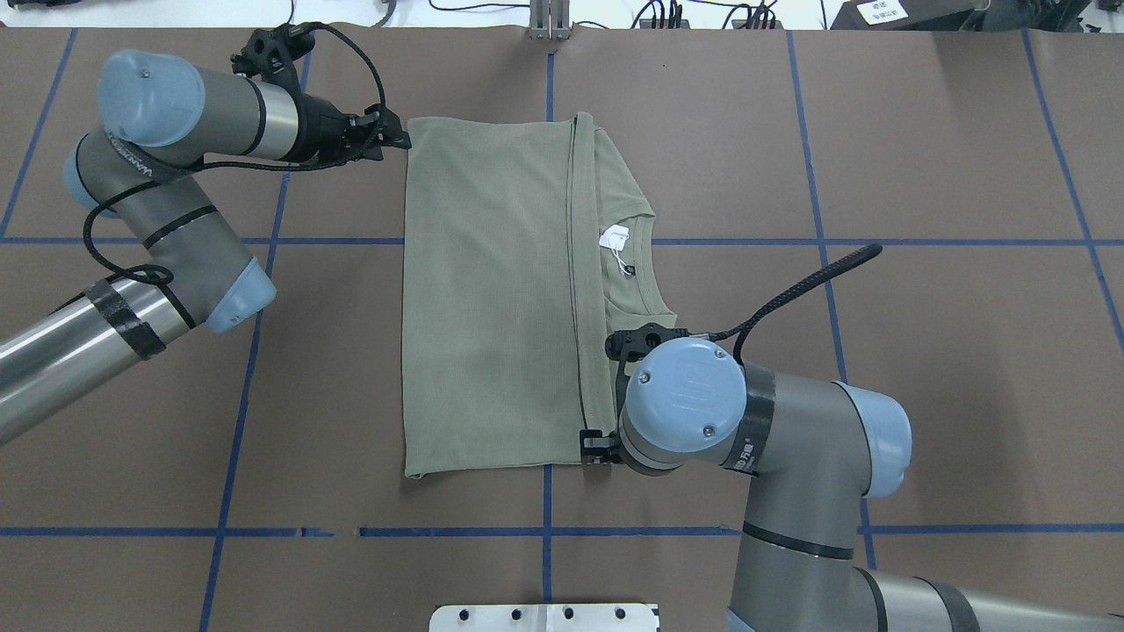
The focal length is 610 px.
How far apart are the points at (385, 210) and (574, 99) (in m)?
0.348
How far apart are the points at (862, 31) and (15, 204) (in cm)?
136.5
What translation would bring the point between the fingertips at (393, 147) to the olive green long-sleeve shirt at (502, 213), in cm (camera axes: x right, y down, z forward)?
13.2, 7.0, 10.1
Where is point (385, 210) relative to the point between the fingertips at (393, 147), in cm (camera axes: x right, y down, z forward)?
-4.4, 6.3, 11.6
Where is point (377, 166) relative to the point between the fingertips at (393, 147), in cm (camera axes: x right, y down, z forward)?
-6.4, -0.9, 14.0
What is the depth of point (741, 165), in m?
0.945
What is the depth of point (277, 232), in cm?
89.8
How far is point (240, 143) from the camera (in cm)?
57.6
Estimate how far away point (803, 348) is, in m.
0.850
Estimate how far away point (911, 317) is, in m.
0.860
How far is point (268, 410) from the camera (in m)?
0.806
